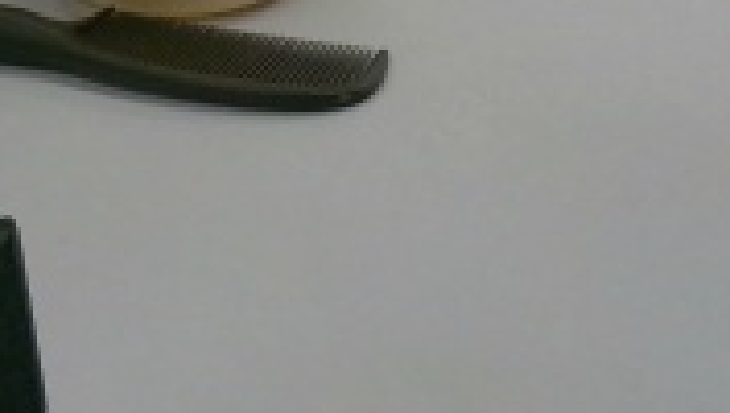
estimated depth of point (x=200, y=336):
19.8 cm
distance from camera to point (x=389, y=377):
18.7 cm
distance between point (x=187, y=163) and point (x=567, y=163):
11.0 cm
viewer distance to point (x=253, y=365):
19.0 cm
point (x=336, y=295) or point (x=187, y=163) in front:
point (x=336, y=295)
